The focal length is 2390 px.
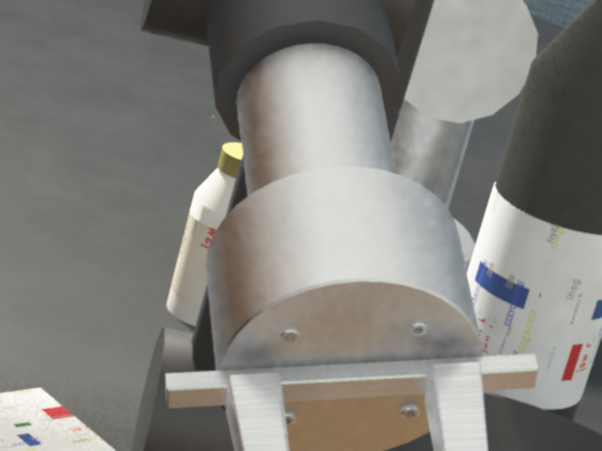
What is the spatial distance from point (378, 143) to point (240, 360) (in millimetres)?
86

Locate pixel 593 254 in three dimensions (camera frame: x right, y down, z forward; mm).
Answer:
(170, 17, 1386)

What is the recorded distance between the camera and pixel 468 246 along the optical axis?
65.36 inches

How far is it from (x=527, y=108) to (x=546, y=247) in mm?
81

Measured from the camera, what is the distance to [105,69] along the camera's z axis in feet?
6.328

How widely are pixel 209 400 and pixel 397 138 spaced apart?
3.241 ft

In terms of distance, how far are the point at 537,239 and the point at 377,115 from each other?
703mm

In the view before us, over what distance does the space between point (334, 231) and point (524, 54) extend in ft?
3.187

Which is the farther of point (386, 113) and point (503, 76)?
point (503, 76)

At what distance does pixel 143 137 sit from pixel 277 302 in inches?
47.11

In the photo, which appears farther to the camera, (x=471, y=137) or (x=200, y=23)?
(x=471, y=137)

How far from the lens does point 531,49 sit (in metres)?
1.579

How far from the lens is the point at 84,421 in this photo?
134.6 cm

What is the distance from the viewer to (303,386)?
630 mm

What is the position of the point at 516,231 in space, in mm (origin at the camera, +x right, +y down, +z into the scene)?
(126, 4, 1390)

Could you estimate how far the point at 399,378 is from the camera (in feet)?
2.072

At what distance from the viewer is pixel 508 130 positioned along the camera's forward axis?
80.74 inches

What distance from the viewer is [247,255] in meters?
0.633

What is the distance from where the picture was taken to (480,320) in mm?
1416

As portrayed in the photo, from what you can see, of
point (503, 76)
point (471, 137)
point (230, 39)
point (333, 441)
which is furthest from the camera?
point (471, 137)

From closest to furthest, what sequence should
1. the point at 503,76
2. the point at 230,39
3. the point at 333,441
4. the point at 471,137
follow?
the point at 333,441
the point at 230,39
the point at 503,76
the point at 471,137

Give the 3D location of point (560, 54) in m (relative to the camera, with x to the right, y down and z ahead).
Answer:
(0.149, -0.098, 1.369)
